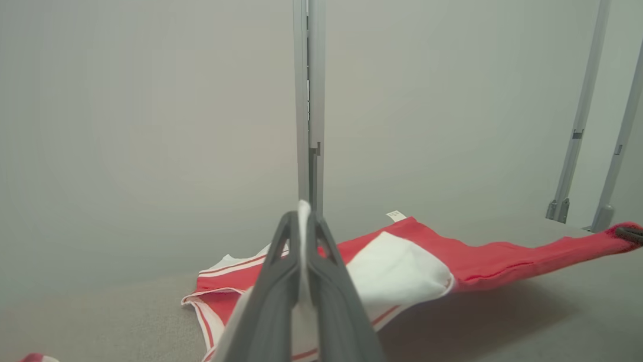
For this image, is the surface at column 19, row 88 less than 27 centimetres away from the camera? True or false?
false
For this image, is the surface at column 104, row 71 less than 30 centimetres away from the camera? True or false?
false
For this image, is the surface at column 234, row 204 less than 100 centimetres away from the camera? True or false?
true
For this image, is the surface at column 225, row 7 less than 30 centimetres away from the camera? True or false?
false
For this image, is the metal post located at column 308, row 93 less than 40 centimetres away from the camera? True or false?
false
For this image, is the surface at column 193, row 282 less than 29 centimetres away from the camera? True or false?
false
